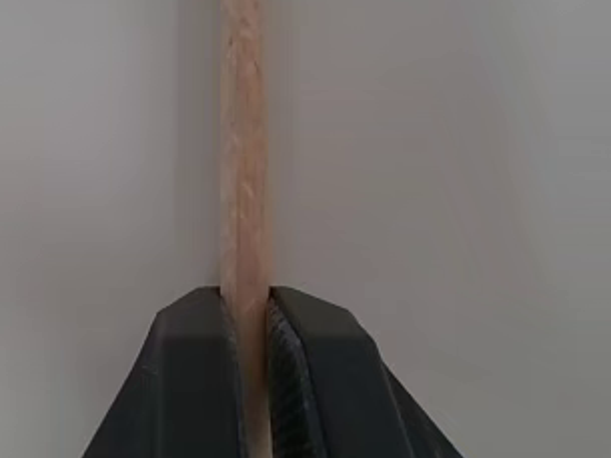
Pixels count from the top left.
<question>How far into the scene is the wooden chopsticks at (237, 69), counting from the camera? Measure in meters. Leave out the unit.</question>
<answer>0.101</answer>
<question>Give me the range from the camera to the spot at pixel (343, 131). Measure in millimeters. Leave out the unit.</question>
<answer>104</answer>
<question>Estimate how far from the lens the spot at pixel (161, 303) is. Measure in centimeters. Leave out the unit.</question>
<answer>10.0</answer>
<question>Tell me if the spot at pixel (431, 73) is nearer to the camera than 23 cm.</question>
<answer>yep</answer>
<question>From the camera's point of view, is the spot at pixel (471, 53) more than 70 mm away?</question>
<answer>yep</answer>
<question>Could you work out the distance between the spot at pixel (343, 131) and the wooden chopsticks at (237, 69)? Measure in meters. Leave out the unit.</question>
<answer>0.016</answer>
